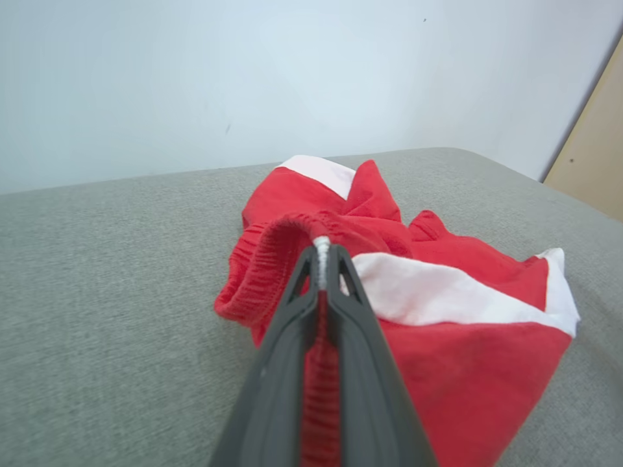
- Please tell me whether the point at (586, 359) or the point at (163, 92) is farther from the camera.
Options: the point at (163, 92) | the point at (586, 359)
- the point at (163, 92)
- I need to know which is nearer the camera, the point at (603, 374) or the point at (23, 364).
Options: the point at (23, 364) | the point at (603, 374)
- the point at (23, 364)
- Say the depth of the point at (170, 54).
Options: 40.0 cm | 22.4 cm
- 40.0 cm
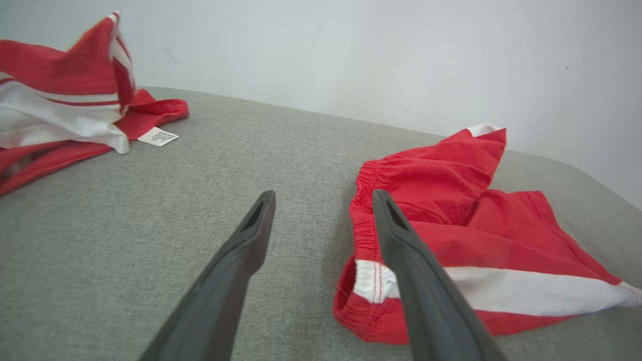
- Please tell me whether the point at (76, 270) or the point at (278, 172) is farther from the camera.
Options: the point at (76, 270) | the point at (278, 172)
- the point at (278, 172)
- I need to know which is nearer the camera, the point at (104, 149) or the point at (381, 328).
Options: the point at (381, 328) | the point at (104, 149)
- the point at (381, 328)
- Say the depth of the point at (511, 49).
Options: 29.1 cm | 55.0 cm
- 55.0 cm
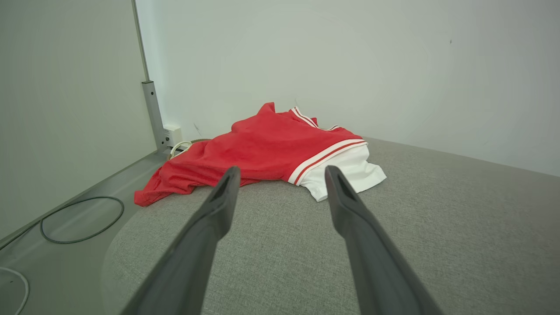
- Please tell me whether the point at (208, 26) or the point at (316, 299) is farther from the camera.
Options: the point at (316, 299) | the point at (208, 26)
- the point at (208, 26)
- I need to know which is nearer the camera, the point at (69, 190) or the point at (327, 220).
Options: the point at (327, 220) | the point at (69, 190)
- the point at (327, 220)
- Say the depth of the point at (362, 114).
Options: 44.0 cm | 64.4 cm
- 64.4 cm
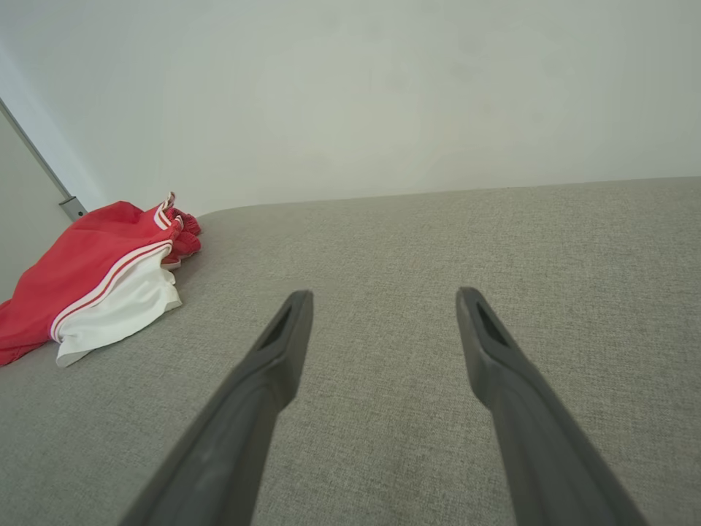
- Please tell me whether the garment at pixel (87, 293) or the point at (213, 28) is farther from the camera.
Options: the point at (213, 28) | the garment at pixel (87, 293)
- the point at (213, 28)
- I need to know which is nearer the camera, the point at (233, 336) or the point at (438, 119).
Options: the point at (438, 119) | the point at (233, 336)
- the point at (233, 336)
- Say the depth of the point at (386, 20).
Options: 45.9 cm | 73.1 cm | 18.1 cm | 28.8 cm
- 45.9 cm
